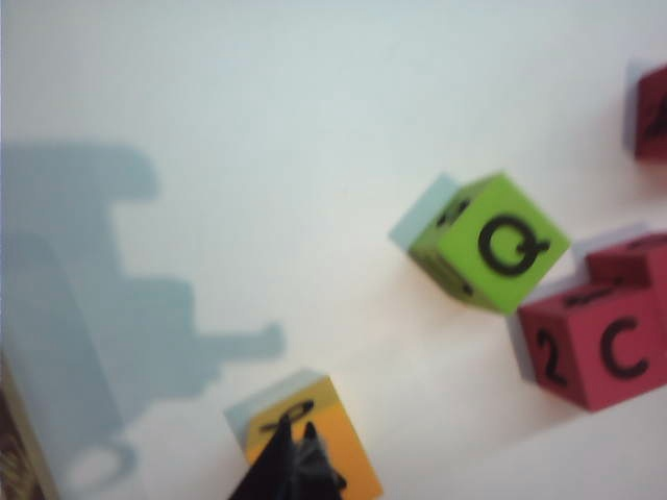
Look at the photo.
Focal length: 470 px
Query: Is the lime green block at column 487, row 249 rightward of where the gripper currently is?
Result: Yes
Query: After a 20cm push forward along its pointing axis, is the end effector still shy of the lime green block at column 487, row 249?
Result: No
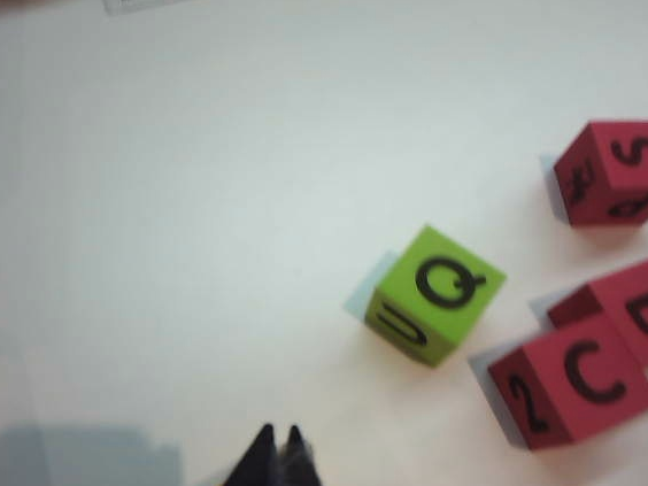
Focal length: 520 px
Query: Is the lime green block at column 429, row 301 rightward of where the gripper currently is?
Result: Yes
Query: After a 12cm push forward along its pointing axis, is the end effector still shy of the pink-red block at column 621, row 171?
Result: Yes
